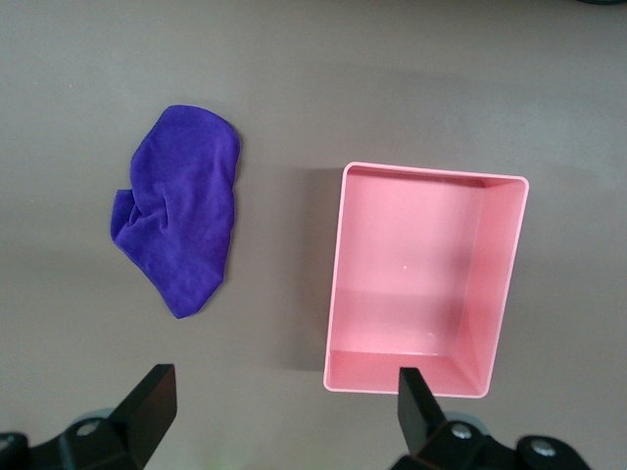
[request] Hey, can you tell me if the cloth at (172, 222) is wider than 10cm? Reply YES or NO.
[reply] YES
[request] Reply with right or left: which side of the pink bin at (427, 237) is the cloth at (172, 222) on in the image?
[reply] left
